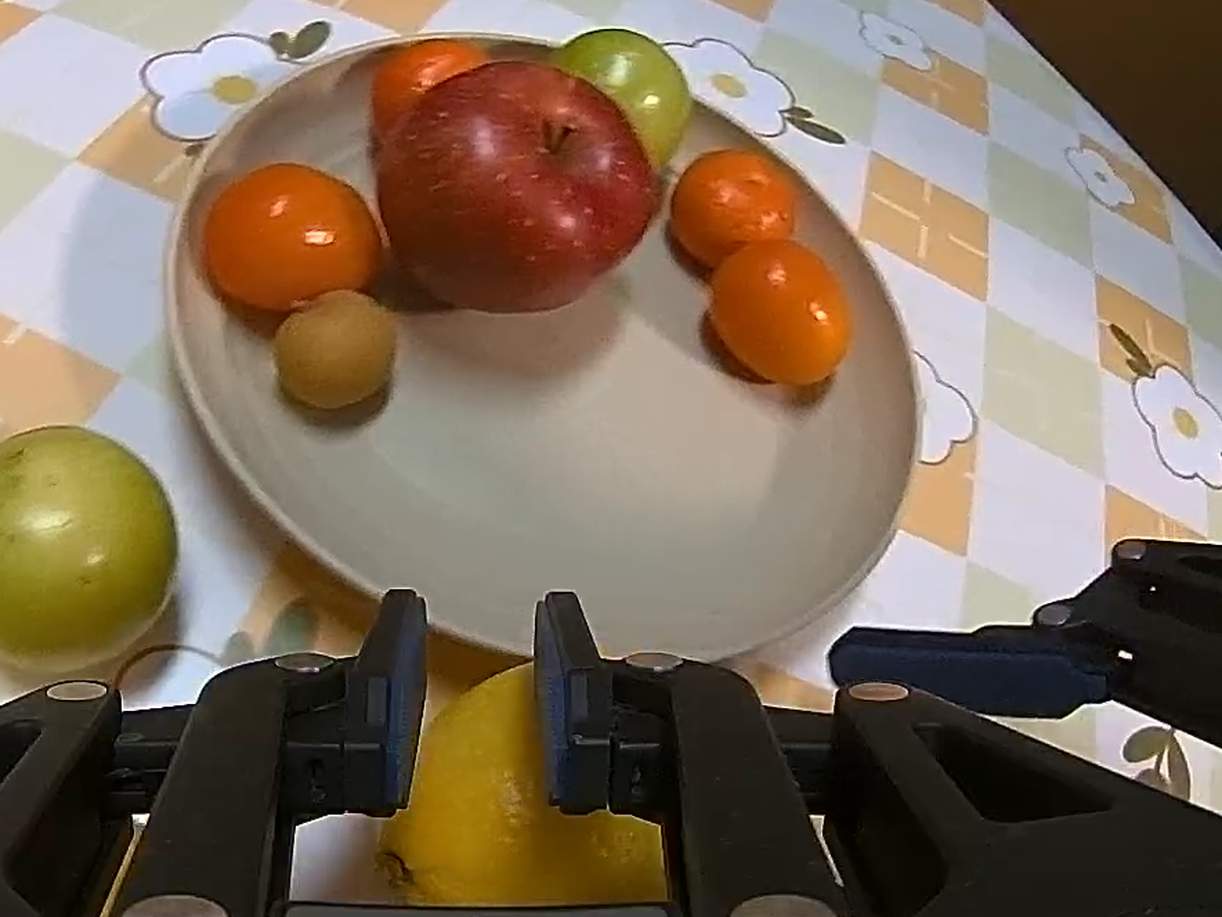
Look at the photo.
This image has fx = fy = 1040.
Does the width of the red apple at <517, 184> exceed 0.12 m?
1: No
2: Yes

1

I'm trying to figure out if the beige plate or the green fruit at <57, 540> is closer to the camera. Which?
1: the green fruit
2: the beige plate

1

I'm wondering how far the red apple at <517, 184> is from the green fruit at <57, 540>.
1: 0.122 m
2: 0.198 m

1

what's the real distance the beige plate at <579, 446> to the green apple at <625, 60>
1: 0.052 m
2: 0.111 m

2

